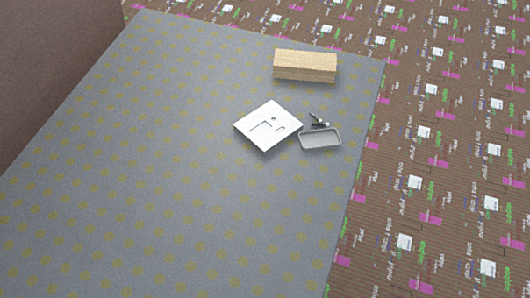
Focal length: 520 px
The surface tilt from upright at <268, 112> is 89 degrees.
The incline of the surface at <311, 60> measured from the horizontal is 0 degrees.
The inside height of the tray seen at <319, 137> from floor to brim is 0.4 in.
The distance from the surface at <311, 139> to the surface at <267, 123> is 3.6 in.
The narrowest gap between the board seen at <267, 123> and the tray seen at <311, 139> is 0.2 in.
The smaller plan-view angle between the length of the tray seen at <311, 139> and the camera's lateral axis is 11 degrees.
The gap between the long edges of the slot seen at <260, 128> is 0.9 in.
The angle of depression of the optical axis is 51 degrees.
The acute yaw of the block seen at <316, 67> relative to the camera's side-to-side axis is 7 degrees.
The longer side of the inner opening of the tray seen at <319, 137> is 2.9 in.
